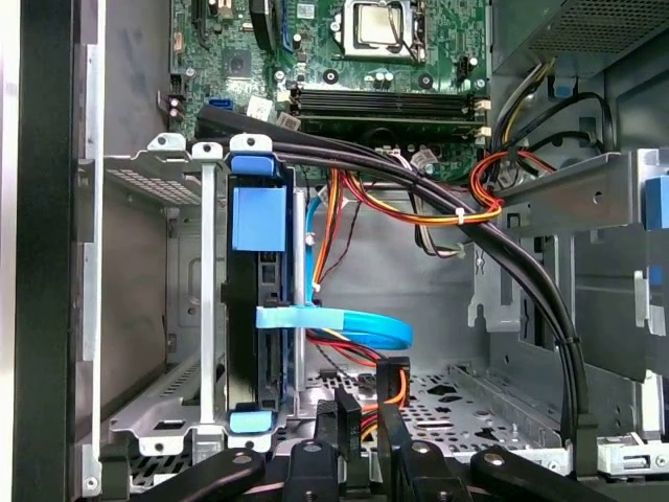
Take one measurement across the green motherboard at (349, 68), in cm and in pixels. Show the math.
True size ≈ 24.6 cm
Endpoints: (170, 68), (486, 68)
Size in pixels = 486 - 170 = 316 px
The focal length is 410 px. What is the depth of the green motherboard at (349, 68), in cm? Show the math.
Distance = focal length × true size / size in pixels = 410 × 24.6 / 316 = 31.9 cm
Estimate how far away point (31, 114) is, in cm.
14.8
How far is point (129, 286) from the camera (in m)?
0.241
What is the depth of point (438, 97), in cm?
31.8
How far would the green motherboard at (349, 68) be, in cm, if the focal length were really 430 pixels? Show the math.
Distance = focal length × true size / size in pixels = 430 × 24.6 / 316 = 33.5 cm
